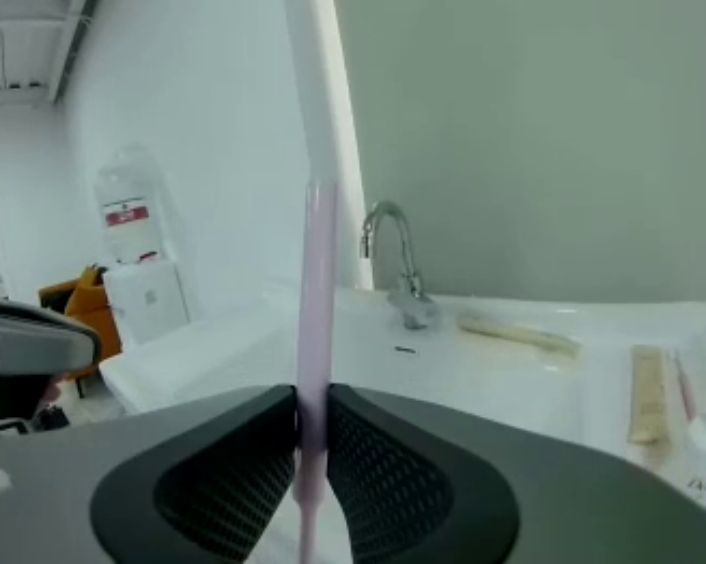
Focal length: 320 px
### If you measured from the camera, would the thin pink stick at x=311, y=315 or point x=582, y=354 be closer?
That would be the thin pink stick at x=311, y=315.

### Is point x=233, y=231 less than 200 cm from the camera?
yes

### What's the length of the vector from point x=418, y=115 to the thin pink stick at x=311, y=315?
Close to 72.4 cm.

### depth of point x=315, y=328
11.7 cm.

